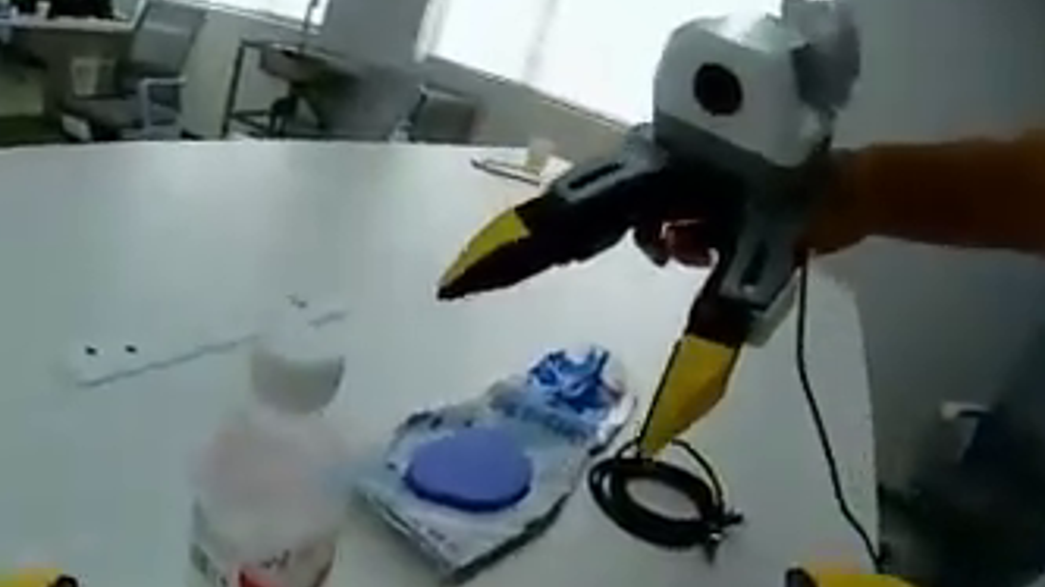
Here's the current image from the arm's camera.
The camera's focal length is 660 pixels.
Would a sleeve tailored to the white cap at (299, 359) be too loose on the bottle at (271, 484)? no
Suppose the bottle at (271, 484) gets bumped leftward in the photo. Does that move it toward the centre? no
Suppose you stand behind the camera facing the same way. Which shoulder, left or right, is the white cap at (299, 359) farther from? right
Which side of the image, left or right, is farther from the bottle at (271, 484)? right
